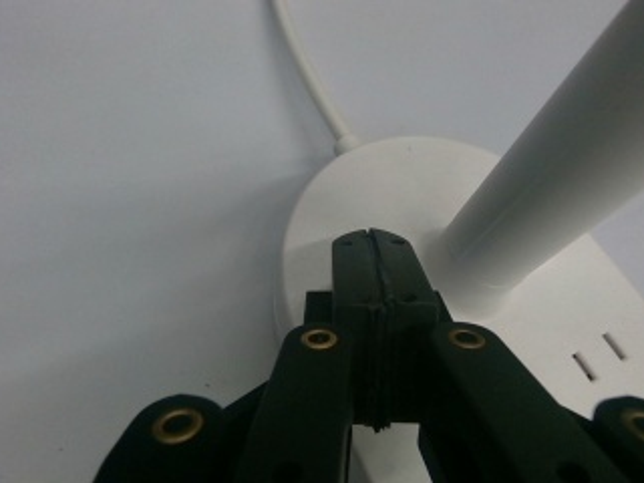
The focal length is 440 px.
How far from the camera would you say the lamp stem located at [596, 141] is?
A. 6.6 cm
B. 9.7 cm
A. 6.6 cm
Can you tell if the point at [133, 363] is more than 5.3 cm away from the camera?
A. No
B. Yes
B. Yes
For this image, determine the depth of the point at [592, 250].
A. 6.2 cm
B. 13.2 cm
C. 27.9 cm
B. 13.2 cm
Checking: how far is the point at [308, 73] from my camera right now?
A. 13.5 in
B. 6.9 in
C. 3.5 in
B. 6.9 in
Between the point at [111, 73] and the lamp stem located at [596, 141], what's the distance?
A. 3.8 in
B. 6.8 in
B. 6.8 in
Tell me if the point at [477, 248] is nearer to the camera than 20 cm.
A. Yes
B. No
A. Yes
